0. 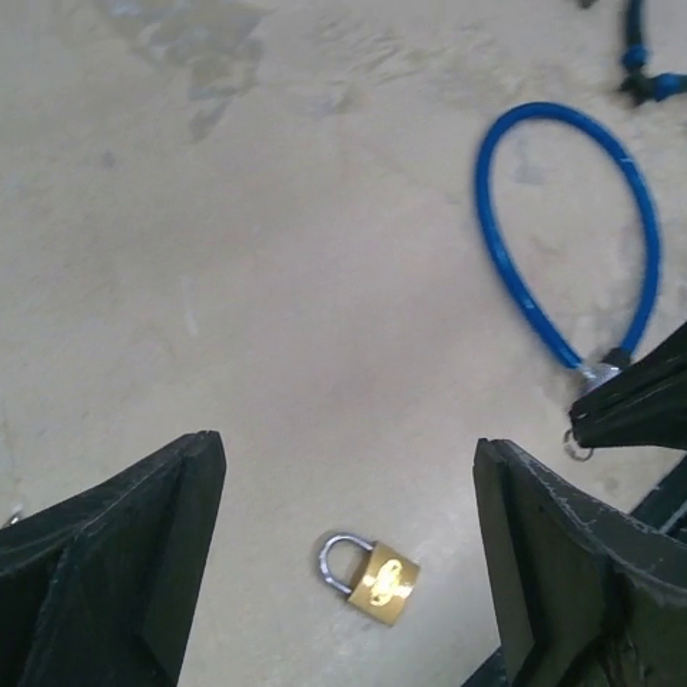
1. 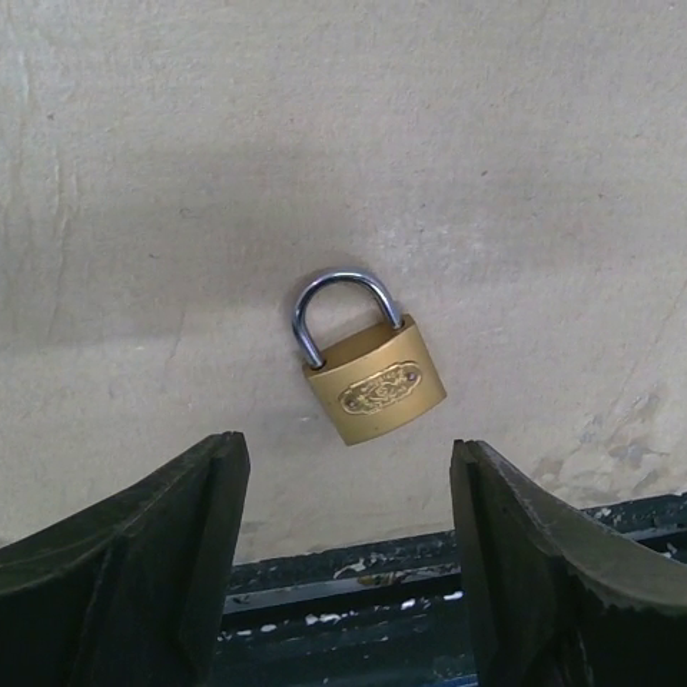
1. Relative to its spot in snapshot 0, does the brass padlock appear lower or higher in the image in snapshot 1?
higher
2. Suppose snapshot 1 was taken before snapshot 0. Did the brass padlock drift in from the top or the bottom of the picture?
the top
